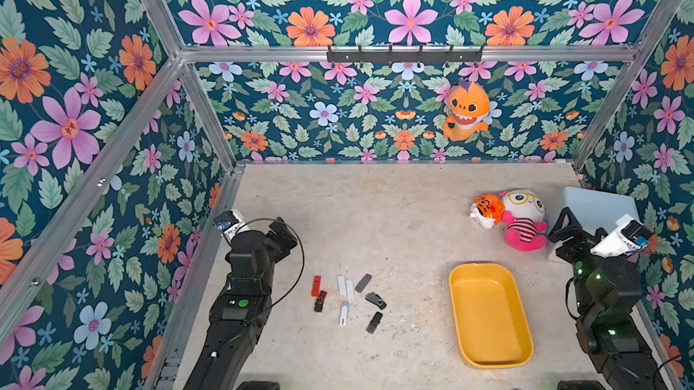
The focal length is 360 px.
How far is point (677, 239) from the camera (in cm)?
86.3
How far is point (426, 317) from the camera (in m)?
0.90
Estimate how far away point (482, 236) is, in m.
1.05
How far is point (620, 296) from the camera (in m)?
0.54
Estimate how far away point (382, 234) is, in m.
1.05
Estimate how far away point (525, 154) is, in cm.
124.9
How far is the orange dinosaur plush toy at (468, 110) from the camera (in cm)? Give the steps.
True size ≈ 11.0 cm
Edges: (448, 109), (488, 112)
Size in the image = √((488 - 448)² + (112 - 109)²) = 40 px
Distance from the camera = focal length · true size / size in the image = 360 · 11.0 / 40 = 99.0 cm
